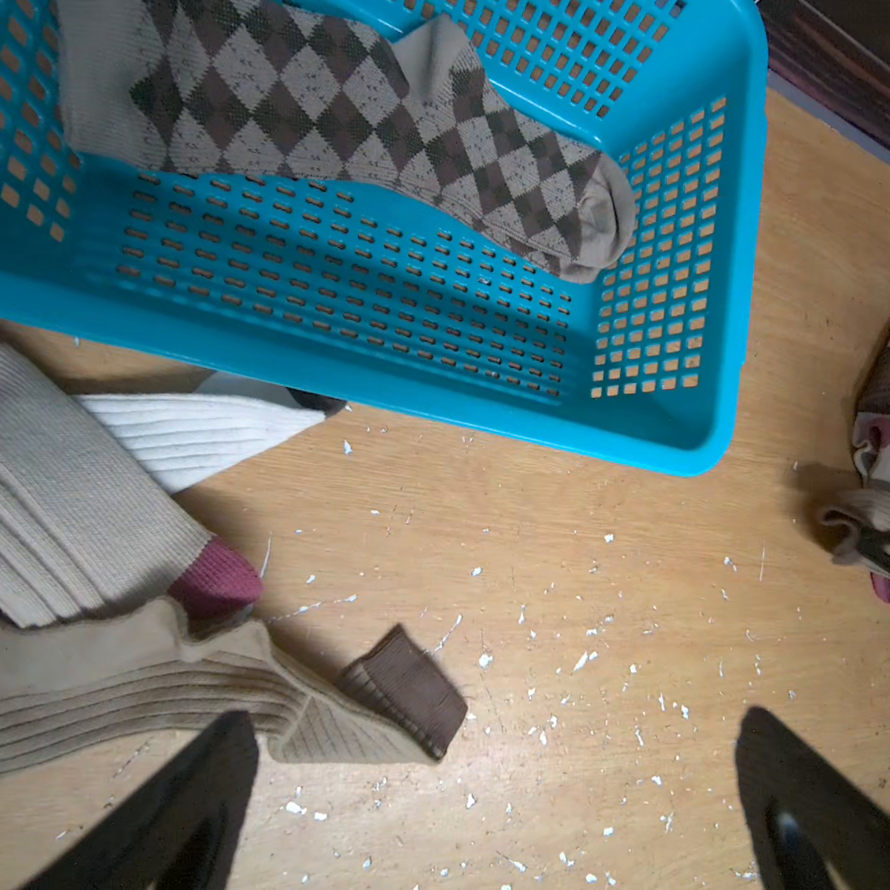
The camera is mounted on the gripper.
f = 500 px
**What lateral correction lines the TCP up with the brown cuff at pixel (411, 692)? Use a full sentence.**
The sideways correction needed to align the end effector with the brown cuff at pixel (411, 692) is 3.9 centimetres left.

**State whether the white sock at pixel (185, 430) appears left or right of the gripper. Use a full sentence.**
To reach the white sock at pixel (185, 430), the hand has to go left.

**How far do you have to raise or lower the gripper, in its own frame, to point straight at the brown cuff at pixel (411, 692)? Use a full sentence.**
The gripper's vertical error to the brown cuff at pixel (411, 692), expressed in its own frame, is 16.8 centimetres down.

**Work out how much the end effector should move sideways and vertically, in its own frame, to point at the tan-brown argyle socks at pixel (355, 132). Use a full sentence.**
The in-plane displacement from the gripper axis to the tan-brown argyle socks at pixel (355, 132) amounts to 6.8 centimetres left and 10.9 centimetres up.

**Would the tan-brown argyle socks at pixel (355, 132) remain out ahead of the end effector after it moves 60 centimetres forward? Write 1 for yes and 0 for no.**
0

